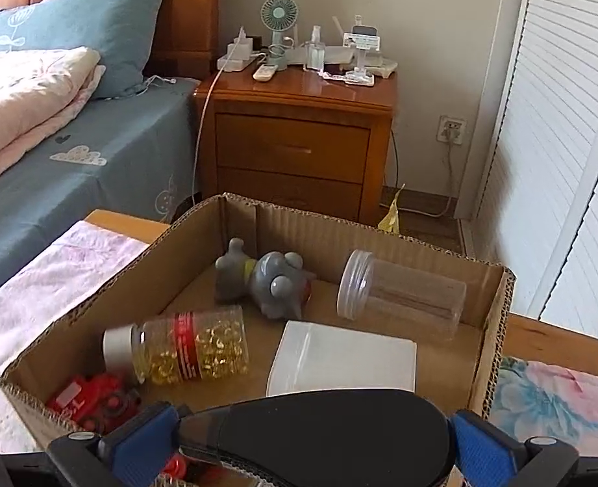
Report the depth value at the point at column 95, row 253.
approximately 18.1 in
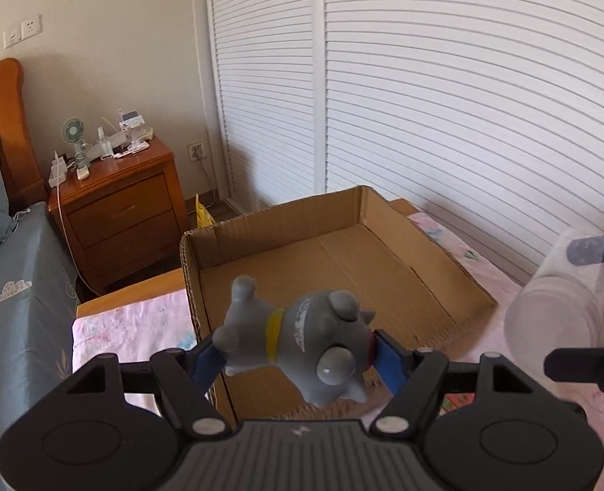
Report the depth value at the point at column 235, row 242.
approximately 15.0 in
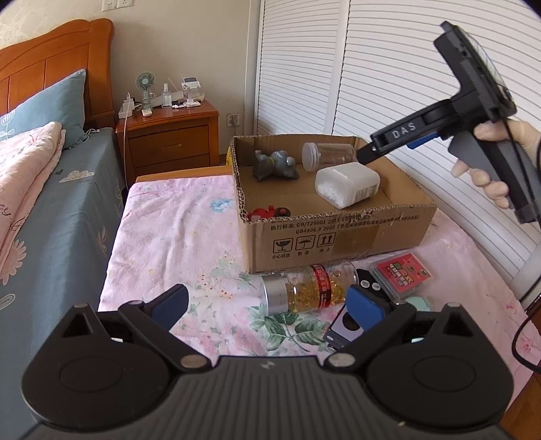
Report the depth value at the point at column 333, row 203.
approximately 14.0 in
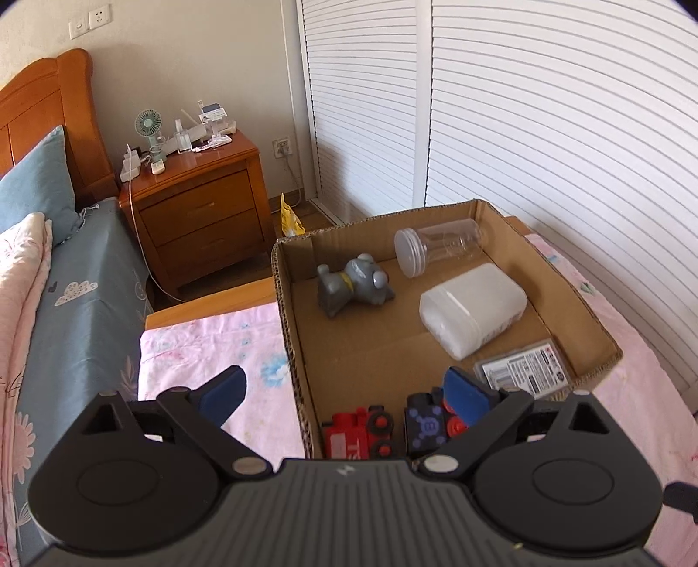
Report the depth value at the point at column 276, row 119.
approximately 49.2 in
